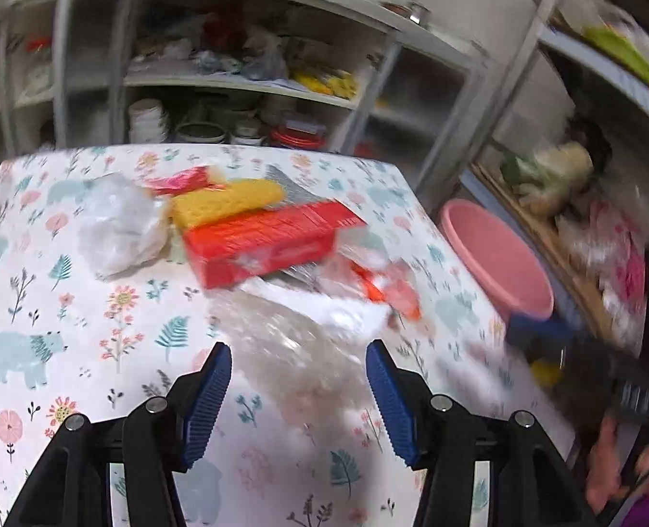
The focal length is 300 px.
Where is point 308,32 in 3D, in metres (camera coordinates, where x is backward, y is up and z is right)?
(-0.994, 0.998, -0.045)

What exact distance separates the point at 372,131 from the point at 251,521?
982mm

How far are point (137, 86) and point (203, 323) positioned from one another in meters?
0.990

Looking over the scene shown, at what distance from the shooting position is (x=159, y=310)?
0.165m

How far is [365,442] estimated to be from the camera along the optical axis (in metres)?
0.154

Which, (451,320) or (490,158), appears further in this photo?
(490,158)

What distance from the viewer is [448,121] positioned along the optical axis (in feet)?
1.960

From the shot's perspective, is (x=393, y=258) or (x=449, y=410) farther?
(x=393, y=258)

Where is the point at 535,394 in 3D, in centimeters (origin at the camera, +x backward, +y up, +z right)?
(-22.1, -12.7, 21.6)

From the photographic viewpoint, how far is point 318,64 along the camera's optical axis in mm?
1064

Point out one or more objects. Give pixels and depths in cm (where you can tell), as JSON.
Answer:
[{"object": "orange-and-white packet", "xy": [385, 288], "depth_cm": 21.0}, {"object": "cluttered rack", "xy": [582, 196]}, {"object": "crumpled clear bag", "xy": [120, 230]}, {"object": "red carton", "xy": [265, 242], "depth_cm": 18.7}, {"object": "yellow wrapper", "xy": [226, 201], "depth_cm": 19.0}, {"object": "floral bear-print cloth", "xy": [39, 312]}]

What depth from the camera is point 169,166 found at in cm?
25.8

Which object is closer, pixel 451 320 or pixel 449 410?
pixel 449 410

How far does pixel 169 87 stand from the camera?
2.994 feet

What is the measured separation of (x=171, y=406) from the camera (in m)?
0.070

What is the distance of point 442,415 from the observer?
2.77 inches

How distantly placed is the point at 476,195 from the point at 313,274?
0.497 m

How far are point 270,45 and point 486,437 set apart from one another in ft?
3.564
